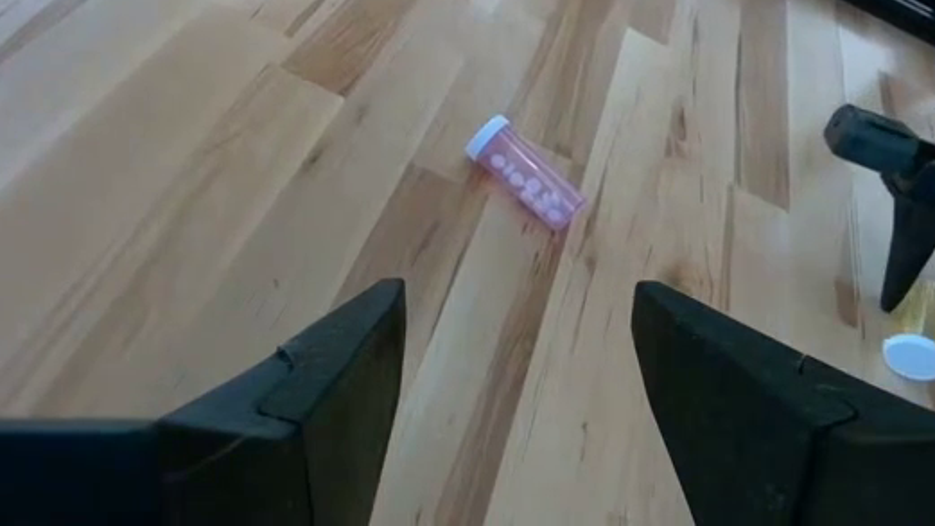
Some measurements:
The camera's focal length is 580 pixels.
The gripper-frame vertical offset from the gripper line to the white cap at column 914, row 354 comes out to 0.122 m down.
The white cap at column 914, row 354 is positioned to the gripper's right.
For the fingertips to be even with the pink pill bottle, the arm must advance 0.188 m.
